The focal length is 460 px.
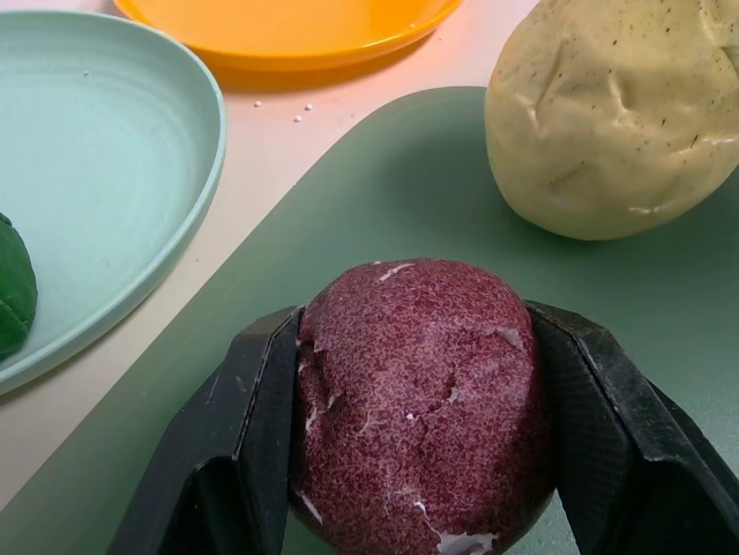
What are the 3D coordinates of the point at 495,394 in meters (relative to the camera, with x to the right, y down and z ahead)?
(0.022, 0.020, 0.079)

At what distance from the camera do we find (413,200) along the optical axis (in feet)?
0.554

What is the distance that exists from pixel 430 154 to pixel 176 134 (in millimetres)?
104

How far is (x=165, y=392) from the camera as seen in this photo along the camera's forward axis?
0.422 ft

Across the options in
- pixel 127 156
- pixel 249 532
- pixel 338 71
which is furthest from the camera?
pixel 338 71

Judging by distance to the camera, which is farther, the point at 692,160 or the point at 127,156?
the point at 127,156

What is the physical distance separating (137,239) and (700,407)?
18.0 centimetres

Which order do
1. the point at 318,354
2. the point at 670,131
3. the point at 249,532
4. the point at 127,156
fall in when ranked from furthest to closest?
the point at 127,156 → the point at 670,131 → the point at 318,354 → the point at 249,532

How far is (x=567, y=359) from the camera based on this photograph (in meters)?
0.078

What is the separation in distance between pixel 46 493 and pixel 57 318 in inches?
2.00

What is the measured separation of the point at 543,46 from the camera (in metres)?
0.119

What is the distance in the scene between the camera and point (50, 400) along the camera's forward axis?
0.129 m

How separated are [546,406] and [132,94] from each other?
20.7 centimetres

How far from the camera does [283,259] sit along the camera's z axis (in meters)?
0.155

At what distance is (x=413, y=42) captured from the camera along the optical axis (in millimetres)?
233

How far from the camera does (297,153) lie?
0.613ft

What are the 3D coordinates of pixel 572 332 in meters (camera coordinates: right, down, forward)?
(0.035, 0.009, 0.080)

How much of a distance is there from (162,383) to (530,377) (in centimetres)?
10.1

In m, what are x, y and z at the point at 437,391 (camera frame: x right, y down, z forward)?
(0.011, 0.019, 0.077)

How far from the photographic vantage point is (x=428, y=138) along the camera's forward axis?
0.189 m

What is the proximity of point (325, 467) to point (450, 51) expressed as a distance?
216 mm

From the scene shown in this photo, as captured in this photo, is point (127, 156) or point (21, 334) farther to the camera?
point (127, 156)

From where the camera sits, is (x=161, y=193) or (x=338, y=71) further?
(x=338, y=71)
